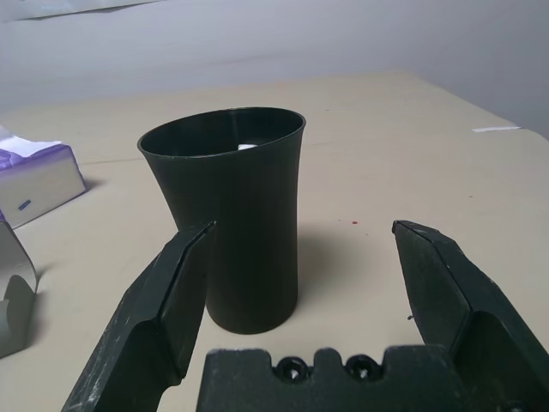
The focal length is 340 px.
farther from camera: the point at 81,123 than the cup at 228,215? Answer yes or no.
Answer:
Yes.
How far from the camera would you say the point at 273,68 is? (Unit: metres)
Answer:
1.090m.
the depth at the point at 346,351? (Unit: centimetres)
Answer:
18.2cm.
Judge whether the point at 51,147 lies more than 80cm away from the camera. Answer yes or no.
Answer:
No.
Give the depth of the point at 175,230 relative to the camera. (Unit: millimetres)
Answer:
315mm.
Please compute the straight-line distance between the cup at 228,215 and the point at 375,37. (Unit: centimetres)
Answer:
105.0cm.
